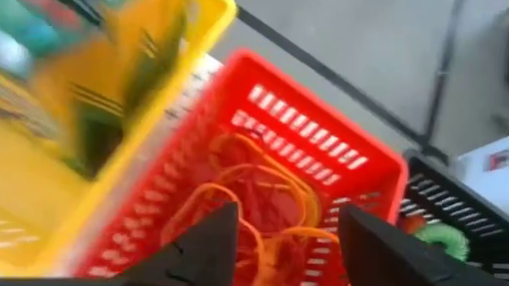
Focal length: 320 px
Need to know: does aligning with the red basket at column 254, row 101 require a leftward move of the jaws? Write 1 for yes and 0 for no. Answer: 1
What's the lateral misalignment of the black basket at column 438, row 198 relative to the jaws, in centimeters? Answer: 10 cm right
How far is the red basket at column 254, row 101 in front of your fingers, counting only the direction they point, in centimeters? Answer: 9 cm
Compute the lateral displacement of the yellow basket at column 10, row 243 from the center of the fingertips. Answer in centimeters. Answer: 11 cm left
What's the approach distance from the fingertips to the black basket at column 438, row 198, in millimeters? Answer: 87 mm
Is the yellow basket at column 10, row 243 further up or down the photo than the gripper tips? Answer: down
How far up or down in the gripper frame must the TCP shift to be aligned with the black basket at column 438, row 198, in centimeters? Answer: 4 cm down
